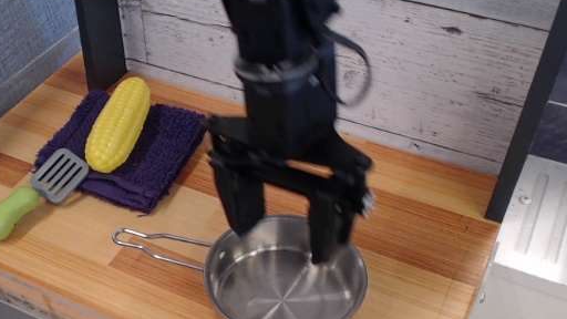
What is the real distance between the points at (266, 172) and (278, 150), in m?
0.027
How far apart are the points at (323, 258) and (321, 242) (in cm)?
1.2
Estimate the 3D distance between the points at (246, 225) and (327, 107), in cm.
8.9
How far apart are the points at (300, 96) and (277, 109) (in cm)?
1.3
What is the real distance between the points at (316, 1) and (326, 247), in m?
0.125
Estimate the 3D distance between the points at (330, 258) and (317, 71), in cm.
9.9
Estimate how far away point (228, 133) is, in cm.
36.1
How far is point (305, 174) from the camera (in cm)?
35.3
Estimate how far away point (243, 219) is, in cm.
39.5
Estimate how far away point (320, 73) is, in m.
0.334
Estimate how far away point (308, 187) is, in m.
0.350
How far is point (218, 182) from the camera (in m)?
0.379
